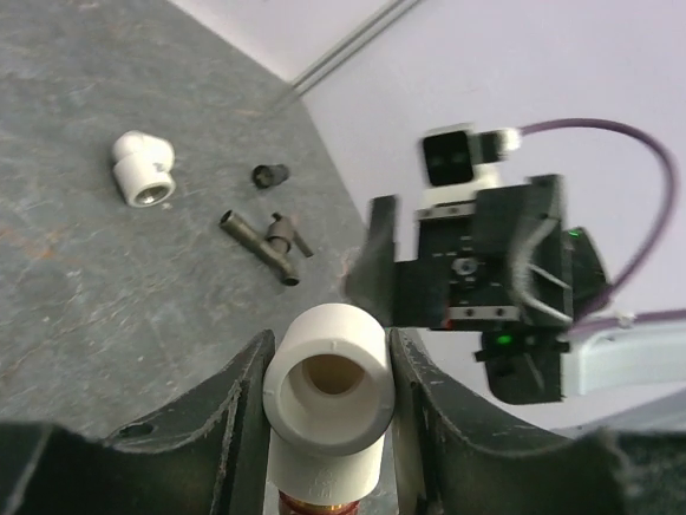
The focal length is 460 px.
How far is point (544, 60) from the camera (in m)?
0.763
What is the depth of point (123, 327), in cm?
30.7
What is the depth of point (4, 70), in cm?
32.6
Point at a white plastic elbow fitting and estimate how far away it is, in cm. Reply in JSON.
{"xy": [144, 158], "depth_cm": 35.4}
